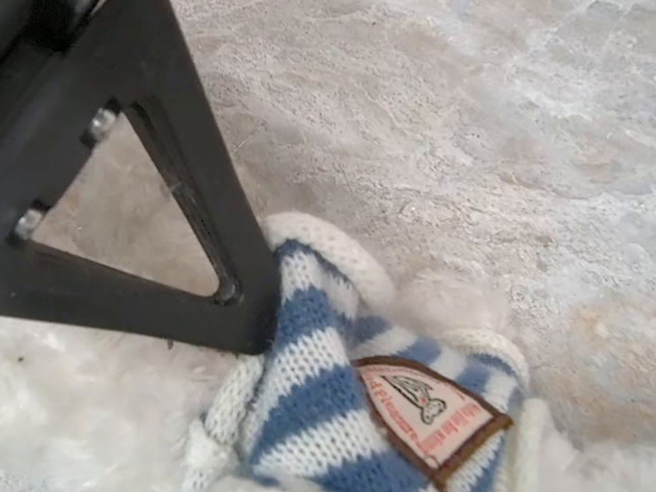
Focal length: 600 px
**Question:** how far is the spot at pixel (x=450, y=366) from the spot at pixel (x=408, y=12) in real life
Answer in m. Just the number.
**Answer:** 0.255

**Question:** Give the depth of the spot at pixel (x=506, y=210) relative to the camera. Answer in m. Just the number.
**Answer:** 0.307

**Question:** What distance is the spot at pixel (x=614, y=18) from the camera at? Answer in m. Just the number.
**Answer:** 0.385

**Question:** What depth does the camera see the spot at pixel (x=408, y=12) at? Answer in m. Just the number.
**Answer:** 0.369

